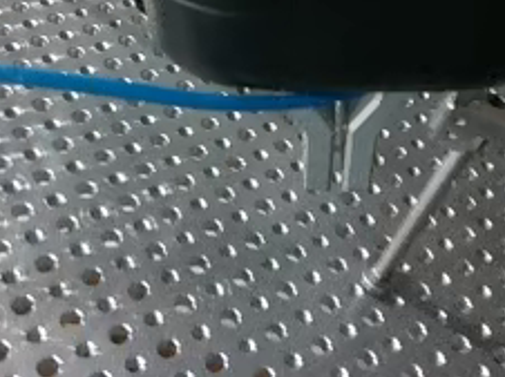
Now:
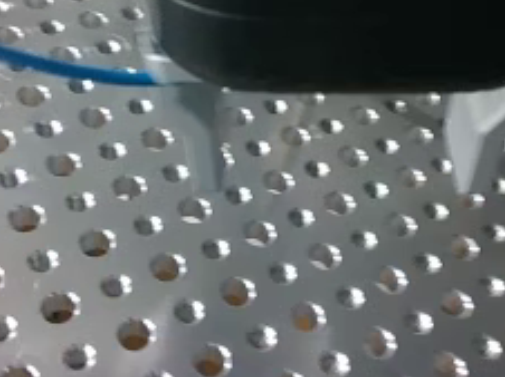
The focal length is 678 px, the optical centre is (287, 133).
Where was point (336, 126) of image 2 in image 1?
[398, 345]
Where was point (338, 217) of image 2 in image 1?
out of view
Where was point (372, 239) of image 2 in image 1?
out of view
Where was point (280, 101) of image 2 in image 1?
[353, 327]
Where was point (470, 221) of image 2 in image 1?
out of view
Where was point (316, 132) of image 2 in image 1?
[384, 354]
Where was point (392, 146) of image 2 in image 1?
[442, 358]
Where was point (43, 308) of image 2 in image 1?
out of view
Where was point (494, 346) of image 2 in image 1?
out of view
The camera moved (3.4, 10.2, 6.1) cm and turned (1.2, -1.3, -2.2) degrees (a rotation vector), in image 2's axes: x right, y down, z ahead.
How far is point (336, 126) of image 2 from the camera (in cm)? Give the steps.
In image 1: (398, 345)
Lens distortion: small
Corrected for the turn = (398, 345) rotated by (-1.2, 1.3, 2.2) degrees = (406, 366)
Parallax in y = 366 - 126 = 240 px
Pixels from centre = 366 - 133 = 233 px
Depth = (focal length · move down - pixels from centre · move ahead) / parallax = (678 · 10.2 - 233 · 6.1) / 240 = (6915.6 - 1421.3) / 240 = 5494.3 / 240 = 22.9 cm
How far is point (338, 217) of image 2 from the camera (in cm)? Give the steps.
In image 1: out of view, so can't triangulate
Depth ≈ 20.5 cm
